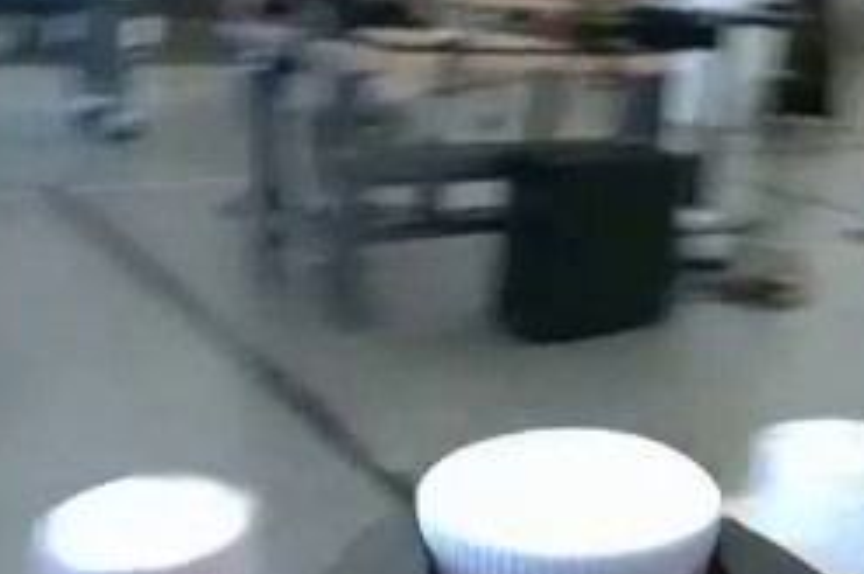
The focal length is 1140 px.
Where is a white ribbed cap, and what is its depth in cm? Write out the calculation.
Pixel: (564, 516)
Edge pixels: (425, 532), (715, 532)
Size in pixels = 715 - 425 = 290 px
Real size ~ 2.4 cm
Distance = focal length * real size / size in pixels = 1140 * 2.4 / 290 = 9.4 cm
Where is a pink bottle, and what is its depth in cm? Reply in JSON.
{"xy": [145, 540], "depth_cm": 15.7}
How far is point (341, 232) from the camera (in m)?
3.253
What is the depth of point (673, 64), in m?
3.672
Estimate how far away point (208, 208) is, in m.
4.323
